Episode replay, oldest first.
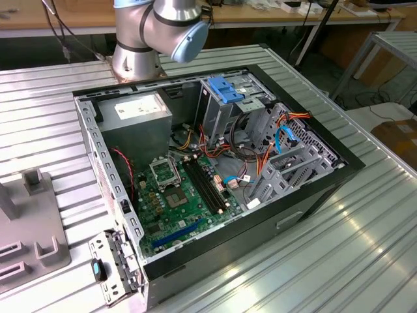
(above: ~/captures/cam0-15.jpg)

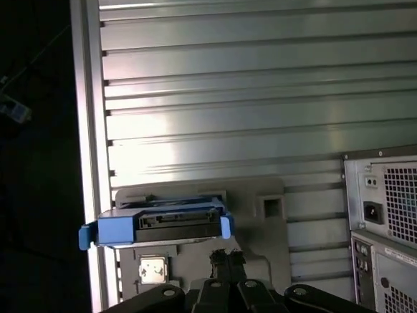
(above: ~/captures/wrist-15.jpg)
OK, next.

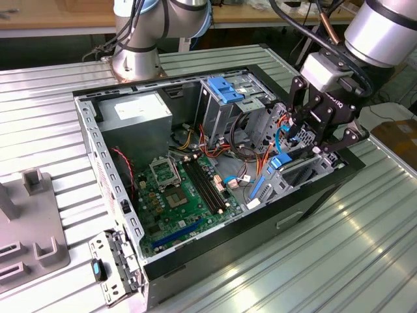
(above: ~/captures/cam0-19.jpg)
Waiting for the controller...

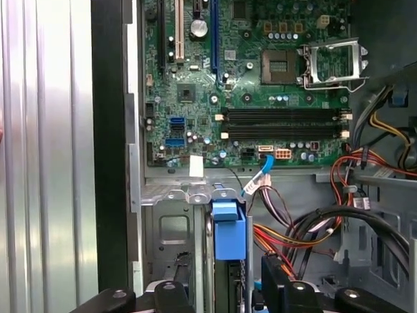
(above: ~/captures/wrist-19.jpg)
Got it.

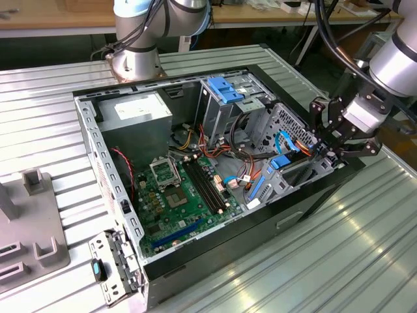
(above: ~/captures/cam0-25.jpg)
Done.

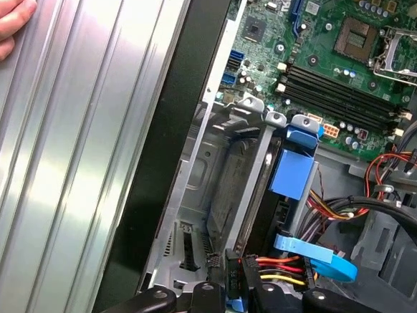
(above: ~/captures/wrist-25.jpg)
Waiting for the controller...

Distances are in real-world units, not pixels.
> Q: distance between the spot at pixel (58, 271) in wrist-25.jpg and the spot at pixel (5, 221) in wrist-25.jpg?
Approximately 3.2 inches.
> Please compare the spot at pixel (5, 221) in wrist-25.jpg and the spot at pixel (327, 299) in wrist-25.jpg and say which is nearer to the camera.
The spot at pixel (327, 299) in wrist-25.jpg.
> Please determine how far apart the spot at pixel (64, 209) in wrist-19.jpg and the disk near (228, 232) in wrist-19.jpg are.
Approximately 9.6 inches.
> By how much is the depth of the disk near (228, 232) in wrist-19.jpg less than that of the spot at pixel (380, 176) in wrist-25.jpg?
5.1 inches.
